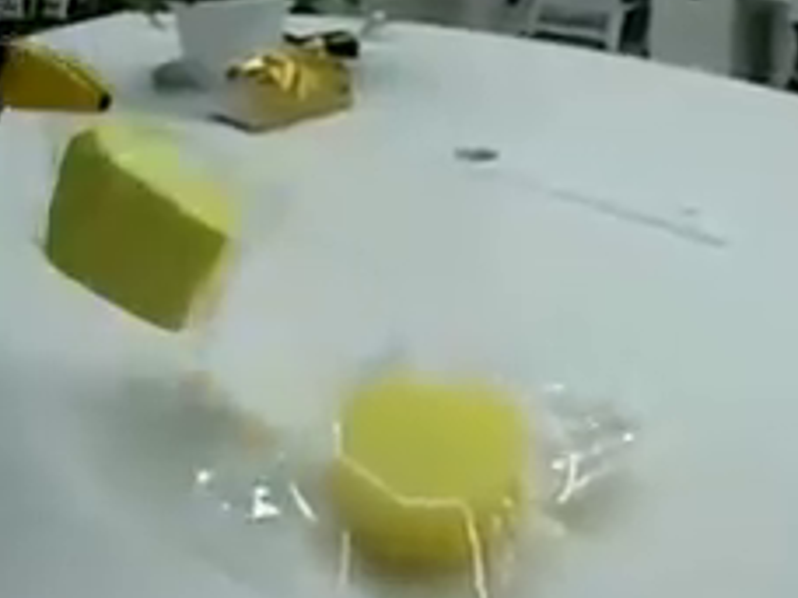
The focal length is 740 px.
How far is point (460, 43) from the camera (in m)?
1.182
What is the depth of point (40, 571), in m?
0.277
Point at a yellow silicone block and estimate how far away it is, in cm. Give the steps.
Location: (141, 229)
Opposite edges: (102, 294), (174, 150)
Size in pixels = sqrt((174 - 102)^2 + (294 - 150)^2) = 161 px
Physical size: about 6.9 cm
Distance from the camera = focal length * physical size / size in pixels = 740 * 6.9 / 161 = 31.7 cm
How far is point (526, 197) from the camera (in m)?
0.575
